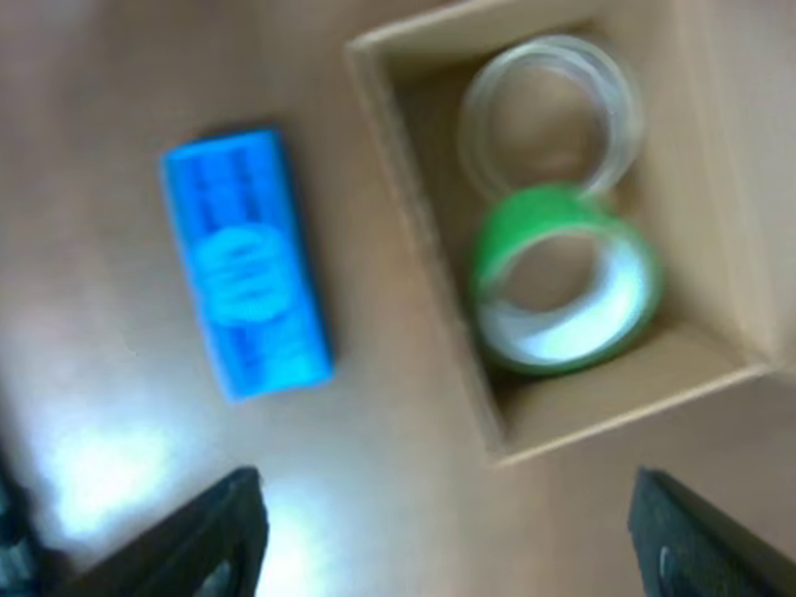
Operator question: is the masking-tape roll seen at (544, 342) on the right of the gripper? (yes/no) Yes.
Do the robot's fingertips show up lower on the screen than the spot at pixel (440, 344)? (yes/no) Yes.
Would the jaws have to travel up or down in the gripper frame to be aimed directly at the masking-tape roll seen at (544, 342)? Down.
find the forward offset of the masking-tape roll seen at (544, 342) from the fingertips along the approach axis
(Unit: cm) 20.4 cm.
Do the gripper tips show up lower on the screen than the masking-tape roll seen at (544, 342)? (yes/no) Yes.
